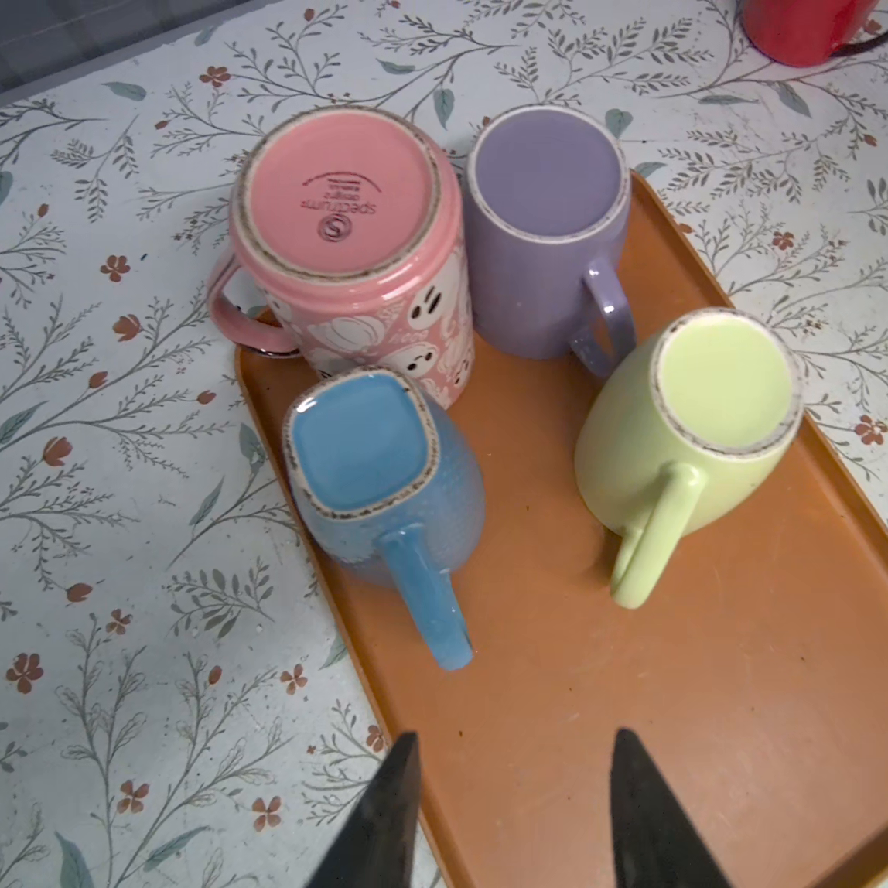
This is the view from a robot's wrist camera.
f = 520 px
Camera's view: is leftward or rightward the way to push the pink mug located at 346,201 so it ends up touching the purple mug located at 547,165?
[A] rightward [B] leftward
A
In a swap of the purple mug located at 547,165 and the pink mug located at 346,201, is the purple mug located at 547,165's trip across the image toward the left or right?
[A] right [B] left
B
